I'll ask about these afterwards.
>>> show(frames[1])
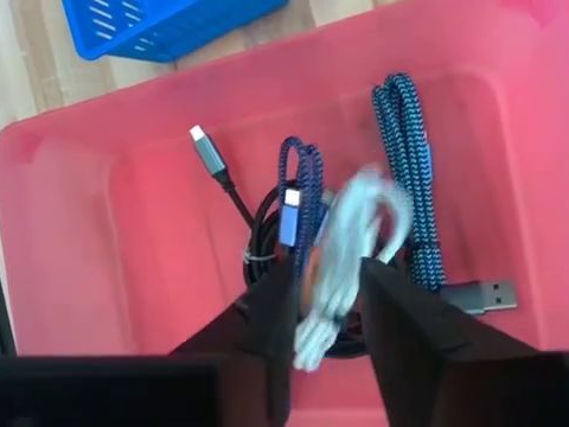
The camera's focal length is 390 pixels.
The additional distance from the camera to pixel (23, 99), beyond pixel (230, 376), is 9.6 inches.
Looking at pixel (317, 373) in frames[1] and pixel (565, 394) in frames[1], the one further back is pixel (317, 373) in frames[1].
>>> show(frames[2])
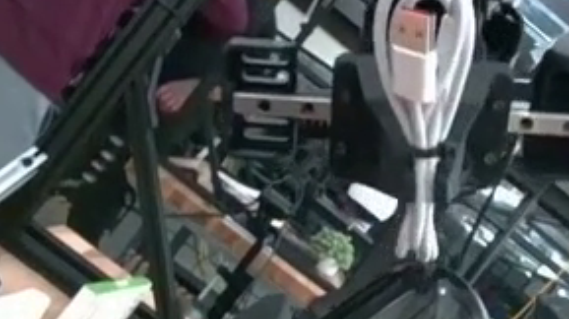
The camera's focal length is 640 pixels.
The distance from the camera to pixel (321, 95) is 11.3 inches.
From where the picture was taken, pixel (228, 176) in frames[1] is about 8.5 inches away.
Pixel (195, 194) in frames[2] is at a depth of 69.8 inches.
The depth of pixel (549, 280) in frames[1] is 6.8 inches.
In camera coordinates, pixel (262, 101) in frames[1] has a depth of 8.7 inches.
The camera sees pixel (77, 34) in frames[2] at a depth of 61.9 inches.
